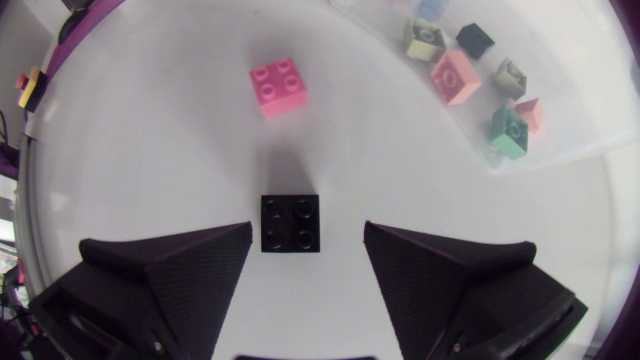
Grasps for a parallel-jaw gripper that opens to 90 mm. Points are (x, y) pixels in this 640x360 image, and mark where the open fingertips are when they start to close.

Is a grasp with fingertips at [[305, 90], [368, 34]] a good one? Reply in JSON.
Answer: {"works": false, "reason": "finger_hits_object"}

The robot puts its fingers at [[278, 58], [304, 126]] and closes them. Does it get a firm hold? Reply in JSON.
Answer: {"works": true}

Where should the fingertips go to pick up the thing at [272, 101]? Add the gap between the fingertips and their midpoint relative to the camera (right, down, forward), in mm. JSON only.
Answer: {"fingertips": [[243, 105], [314, 80]], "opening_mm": 53, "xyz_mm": [-22, -53, 150]}

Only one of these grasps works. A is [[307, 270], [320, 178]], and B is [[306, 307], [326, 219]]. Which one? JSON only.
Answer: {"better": "A", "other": "finger_hits_object"}

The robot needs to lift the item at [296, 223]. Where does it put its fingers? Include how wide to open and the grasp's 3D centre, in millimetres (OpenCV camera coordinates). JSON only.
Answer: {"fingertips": [[247, 222], [338, 222]], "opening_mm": 54, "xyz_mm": [-11, 32, 129]}

